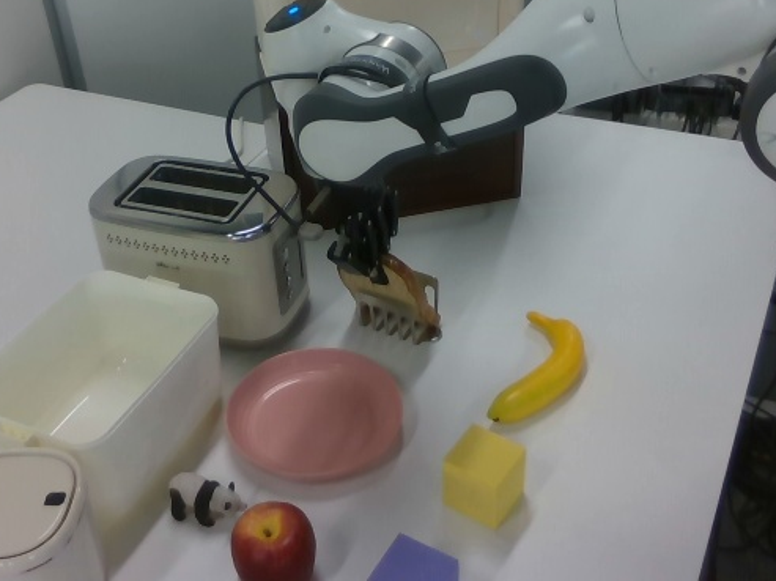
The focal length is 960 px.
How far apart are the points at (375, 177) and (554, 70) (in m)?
0.195
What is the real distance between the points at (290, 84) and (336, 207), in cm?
16.1
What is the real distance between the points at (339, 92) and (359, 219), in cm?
24.7
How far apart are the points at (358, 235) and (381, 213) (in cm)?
4.2
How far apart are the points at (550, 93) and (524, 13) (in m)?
0.071
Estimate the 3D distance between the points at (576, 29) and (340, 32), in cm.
25.1
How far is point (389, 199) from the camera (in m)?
1.108
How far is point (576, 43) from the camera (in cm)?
72.4
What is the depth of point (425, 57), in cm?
89.3
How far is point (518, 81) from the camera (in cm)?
73.7
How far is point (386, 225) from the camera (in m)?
1.094
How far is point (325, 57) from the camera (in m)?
0.920
